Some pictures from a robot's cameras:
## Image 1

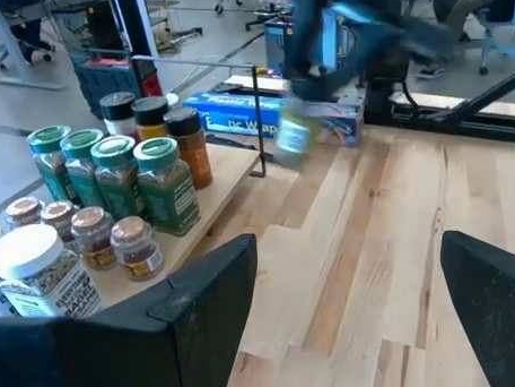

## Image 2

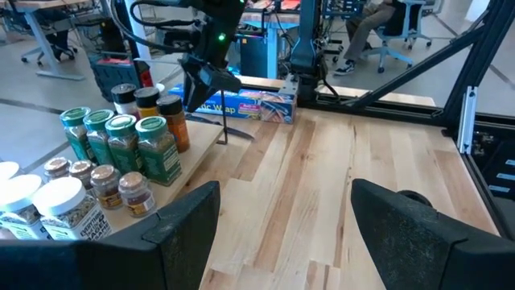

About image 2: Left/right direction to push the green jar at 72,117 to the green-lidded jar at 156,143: right.
